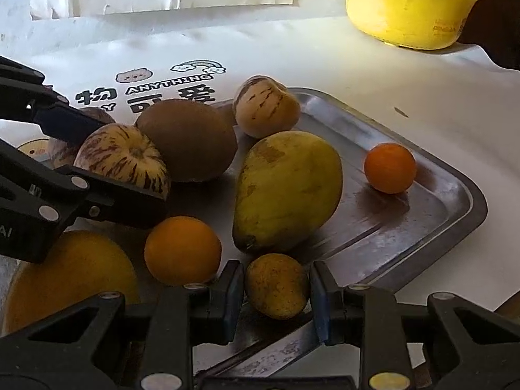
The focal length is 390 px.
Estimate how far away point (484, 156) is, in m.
0.281
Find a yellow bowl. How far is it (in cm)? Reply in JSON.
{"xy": [407, 14], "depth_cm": 42.1}
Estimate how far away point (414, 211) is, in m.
0.221
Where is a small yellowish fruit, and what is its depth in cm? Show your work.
Pixel: (276, 285)
Endpoints: (276, 253), (276, 319)
Span in pixels = 319 - 253 = 66 px
Physical span: about 2.5 cm
Distance from the camera = focal length * physical span / span in pixels = 390 * 2.5 / 66 = 14.8 cm
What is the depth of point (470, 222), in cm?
19.4
